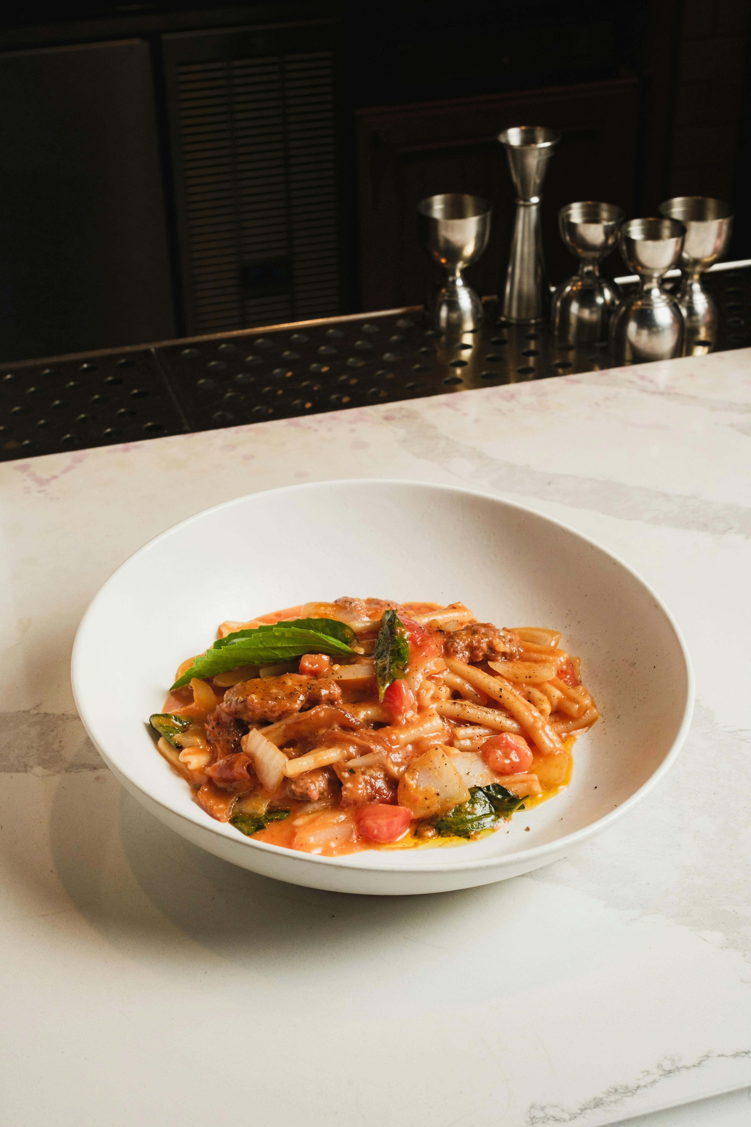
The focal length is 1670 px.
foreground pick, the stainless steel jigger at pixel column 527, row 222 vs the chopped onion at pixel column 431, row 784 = the chopped onion
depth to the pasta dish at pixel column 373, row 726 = 26.7 in
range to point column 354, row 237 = 60.0 in
